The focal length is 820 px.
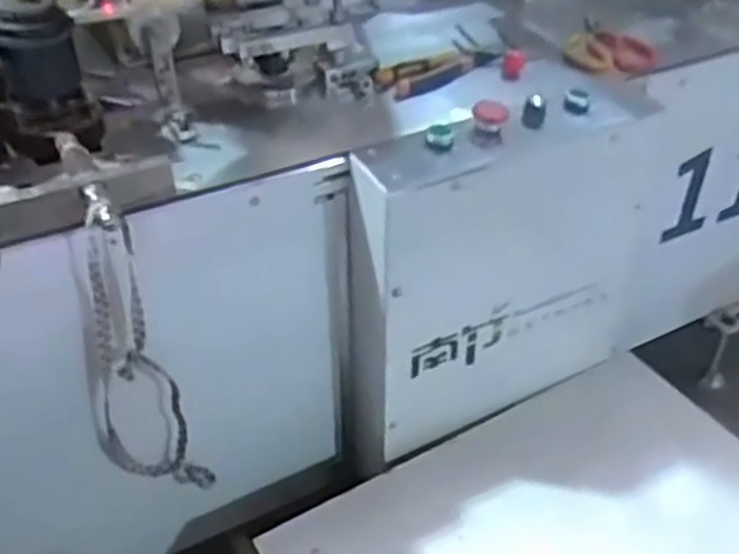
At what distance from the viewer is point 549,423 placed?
1.012 meters

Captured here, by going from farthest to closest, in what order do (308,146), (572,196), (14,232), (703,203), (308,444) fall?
(703,203) > (308,444) > (572,196) > (308,146) > (14,232)

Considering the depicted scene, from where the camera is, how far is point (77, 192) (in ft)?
2.334

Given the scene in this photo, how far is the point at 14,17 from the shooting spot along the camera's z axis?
720 mm

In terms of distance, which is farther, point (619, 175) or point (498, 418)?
point (498, 418)

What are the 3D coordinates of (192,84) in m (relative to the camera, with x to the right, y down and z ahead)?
(-0.200, -0.217, 0.932)

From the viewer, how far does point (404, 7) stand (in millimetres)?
1120

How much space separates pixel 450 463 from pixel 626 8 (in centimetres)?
69.6

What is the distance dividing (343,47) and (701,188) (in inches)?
22.53

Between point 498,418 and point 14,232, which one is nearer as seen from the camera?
point 14,232

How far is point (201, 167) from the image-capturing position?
0.781 meters

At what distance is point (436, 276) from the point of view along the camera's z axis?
2.845ft

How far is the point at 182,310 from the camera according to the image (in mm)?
853

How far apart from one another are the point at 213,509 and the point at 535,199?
516 millimetres

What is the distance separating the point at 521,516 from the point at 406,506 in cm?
13.2

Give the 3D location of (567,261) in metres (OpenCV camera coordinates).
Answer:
(0.236, -0.019, 0.973)

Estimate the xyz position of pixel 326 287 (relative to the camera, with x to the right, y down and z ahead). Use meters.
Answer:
(-0.047, 0.011, 0.902)

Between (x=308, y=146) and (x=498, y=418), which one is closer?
(x=308, y=146)

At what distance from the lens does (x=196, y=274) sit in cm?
83.5

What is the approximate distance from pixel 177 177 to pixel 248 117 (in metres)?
0.137

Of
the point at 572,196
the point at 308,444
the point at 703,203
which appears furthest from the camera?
the point at 703,203

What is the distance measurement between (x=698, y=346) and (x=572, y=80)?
658 millimetres

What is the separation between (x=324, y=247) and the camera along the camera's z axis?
2.849 feet
